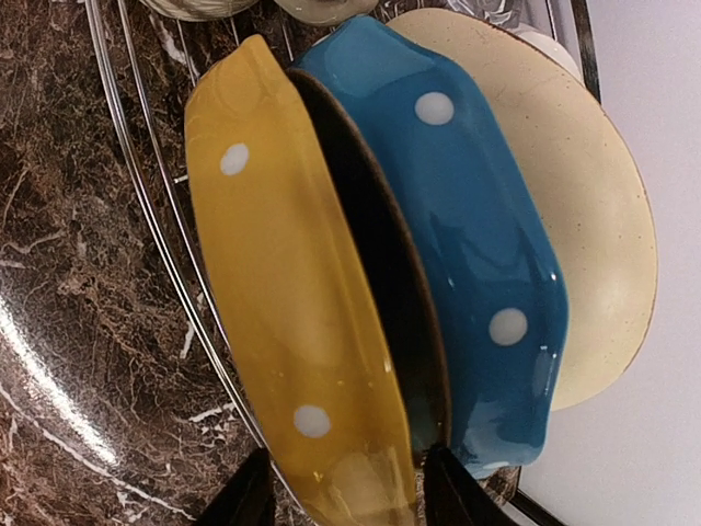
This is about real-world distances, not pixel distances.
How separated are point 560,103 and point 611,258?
0.147ft

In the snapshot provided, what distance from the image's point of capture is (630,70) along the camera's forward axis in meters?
0.241

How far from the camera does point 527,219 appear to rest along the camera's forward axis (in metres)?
0.069

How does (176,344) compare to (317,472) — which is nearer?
(317,472)

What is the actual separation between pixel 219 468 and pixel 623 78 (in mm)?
502

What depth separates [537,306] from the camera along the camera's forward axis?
0.070m

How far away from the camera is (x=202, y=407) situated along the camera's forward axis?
0.251m

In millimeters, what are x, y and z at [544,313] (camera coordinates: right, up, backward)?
(42, -10, -69)

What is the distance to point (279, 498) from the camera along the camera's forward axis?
31.7cm

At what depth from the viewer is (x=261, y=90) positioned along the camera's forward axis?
0.231 ft

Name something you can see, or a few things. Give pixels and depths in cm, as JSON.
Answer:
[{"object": "yellow plate", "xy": [284, 284], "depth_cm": 6.0}]

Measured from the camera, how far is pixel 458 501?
0.063m

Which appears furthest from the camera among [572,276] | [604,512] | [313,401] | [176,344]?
[604,512]

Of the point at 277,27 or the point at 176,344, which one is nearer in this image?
the point at 277,27

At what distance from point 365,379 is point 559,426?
25.74 inches

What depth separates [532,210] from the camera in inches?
2.72

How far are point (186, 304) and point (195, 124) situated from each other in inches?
6.99

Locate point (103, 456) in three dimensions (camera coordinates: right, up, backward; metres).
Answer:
(-0.179, -0.145, -0.218)
